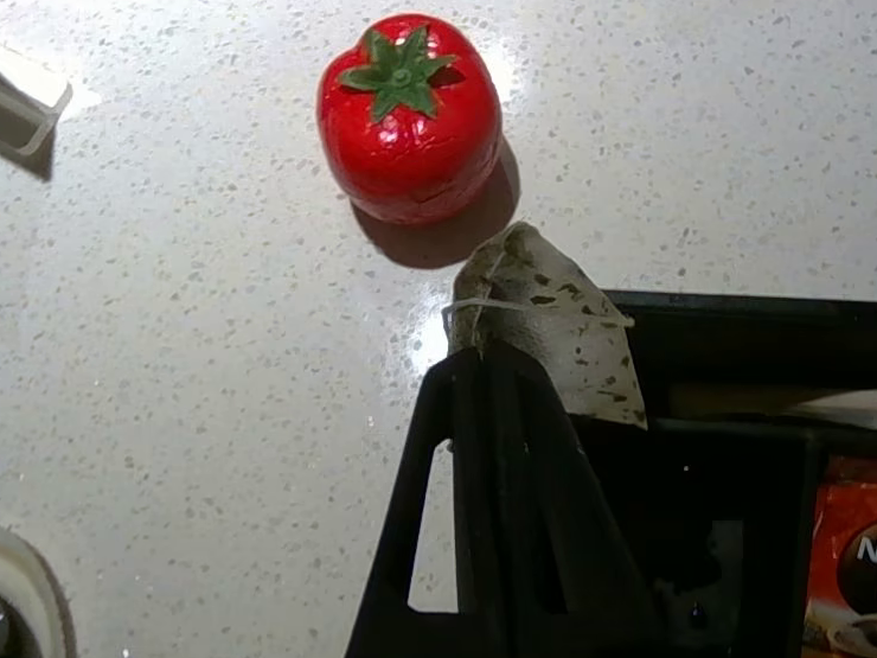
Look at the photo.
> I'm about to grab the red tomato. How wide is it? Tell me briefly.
Close to 6.7 centimeters.
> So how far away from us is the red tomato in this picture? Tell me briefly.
Around 27.7 centimeters.
